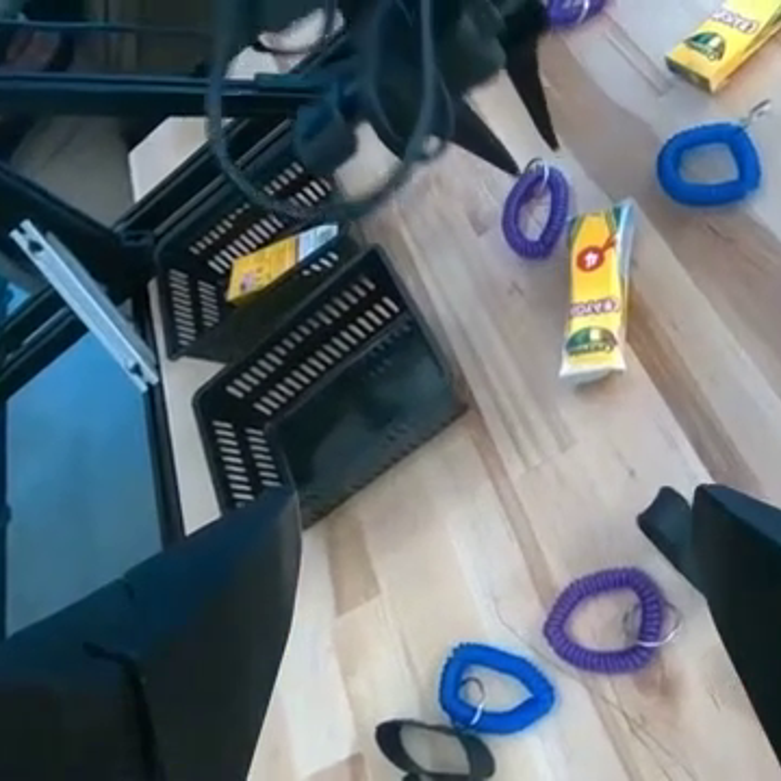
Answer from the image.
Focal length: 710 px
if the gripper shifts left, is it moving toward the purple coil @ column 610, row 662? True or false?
False.
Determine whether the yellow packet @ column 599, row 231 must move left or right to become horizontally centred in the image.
Left.
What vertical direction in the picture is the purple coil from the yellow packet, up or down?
Down.
